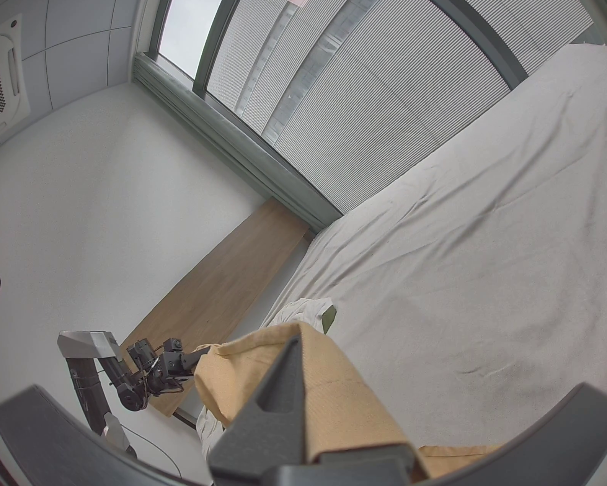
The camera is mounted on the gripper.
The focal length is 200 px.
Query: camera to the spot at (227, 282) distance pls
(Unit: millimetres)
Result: 1092 millimetres
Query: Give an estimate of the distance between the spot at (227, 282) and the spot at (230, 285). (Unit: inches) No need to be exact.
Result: 1 inch
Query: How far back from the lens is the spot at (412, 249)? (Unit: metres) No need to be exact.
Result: 0.47 metres
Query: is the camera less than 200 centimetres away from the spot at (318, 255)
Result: yes
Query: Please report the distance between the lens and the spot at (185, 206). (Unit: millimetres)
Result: 1205 millimetres
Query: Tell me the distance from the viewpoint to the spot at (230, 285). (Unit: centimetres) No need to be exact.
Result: 109 centimetres
